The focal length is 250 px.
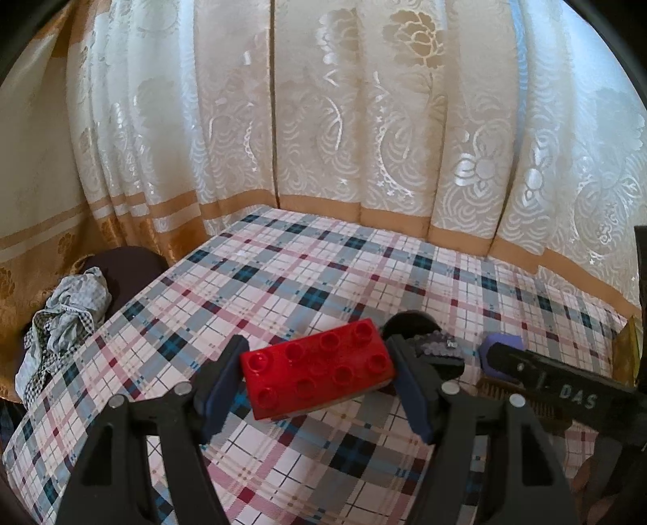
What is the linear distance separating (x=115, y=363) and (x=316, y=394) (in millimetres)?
199

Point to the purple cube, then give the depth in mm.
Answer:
(492, 361), 135 mm

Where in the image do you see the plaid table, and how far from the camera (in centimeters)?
[283, 274], 25.3 centimeters

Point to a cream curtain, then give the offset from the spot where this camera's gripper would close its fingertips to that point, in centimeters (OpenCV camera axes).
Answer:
(364,121), offset (5.6, -21.6, 11.4)

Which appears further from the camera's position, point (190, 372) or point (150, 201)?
point (150, 201)

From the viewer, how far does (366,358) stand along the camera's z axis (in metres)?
0.100

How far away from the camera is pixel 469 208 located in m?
0.243

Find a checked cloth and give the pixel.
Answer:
(64, 319)

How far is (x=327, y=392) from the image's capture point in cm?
9.0

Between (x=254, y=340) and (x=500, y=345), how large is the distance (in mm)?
188

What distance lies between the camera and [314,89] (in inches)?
9.29

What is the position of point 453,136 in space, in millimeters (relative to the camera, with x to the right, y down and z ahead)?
(146, -149, 203)

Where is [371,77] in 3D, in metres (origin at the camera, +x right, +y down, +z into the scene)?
(0.061, -0.221, 0.204)

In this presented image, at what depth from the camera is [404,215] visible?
0.299 m

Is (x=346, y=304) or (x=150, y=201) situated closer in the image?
(x=346, y=304)

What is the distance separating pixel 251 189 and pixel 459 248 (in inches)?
12.74

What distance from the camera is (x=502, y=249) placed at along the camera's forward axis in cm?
24.8

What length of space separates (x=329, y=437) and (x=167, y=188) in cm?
50.7

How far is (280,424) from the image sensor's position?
0.447ft

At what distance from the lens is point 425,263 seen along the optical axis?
0.869ft

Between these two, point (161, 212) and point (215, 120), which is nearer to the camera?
point (215, 120)

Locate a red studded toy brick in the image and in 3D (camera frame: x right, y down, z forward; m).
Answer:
(317, 369), at (0.000, 0.038, 0.096)
